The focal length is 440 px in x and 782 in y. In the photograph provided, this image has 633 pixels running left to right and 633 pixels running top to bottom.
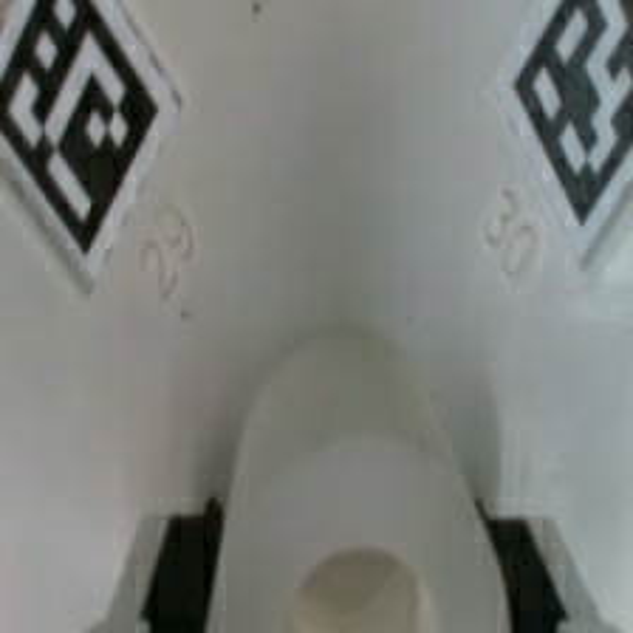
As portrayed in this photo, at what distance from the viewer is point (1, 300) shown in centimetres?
8.8
